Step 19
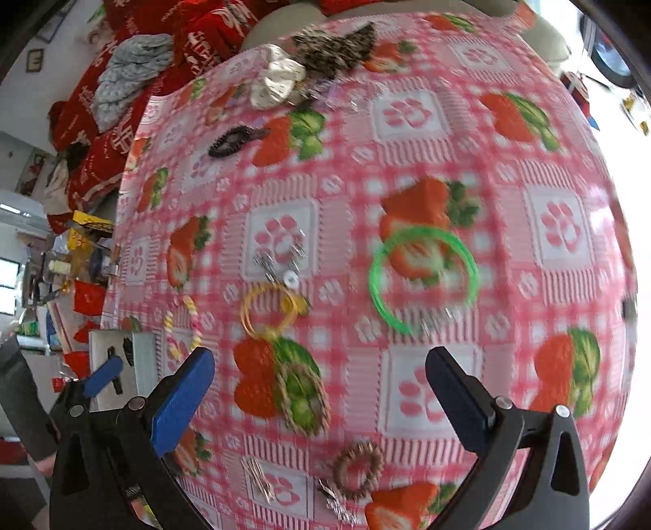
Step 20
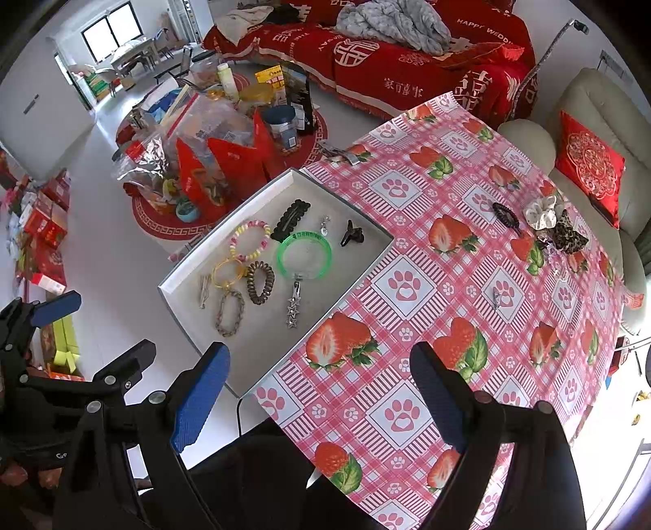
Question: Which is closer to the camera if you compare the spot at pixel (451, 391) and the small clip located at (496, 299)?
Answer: the spot at pixel (451, 391)

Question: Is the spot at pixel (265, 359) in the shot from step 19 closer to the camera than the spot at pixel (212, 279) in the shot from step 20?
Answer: yes

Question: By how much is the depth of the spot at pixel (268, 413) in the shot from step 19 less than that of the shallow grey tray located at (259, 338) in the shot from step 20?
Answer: 12.4 cm

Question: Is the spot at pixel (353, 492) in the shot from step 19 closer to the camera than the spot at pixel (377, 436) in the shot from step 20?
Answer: yes

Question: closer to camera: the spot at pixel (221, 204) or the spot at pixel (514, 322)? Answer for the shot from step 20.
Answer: the spot at pixel (514, 322)

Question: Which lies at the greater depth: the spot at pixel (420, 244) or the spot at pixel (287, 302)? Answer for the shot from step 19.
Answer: the spot at pixel (287, 302)

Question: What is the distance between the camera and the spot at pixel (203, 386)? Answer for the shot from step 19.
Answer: around 9.2 cm

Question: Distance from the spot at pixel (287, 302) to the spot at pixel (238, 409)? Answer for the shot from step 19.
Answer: around 11.5 cm

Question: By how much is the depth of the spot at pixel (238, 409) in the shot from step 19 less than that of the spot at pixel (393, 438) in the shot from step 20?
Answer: 5.9 cm

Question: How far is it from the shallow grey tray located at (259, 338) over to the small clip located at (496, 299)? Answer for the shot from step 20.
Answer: around 35.3 cm

